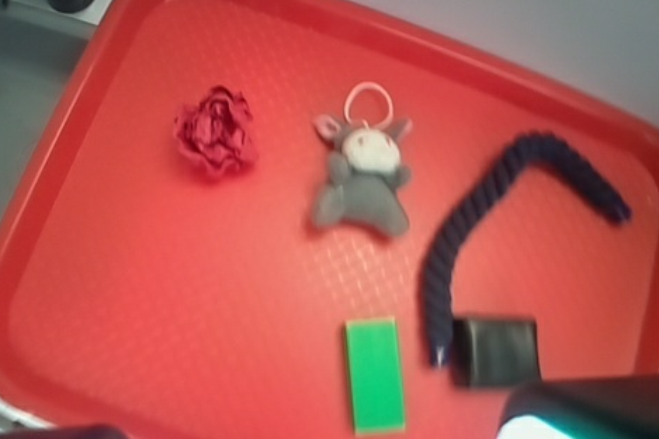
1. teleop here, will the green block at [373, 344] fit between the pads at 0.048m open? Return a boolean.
true
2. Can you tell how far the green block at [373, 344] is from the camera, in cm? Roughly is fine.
27cm
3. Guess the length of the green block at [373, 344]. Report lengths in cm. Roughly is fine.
6cm
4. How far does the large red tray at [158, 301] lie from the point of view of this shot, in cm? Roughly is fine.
27cm
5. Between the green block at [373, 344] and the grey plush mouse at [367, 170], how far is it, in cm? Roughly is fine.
10cm
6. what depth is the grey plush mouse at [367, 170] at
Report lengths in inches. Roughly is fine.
10in
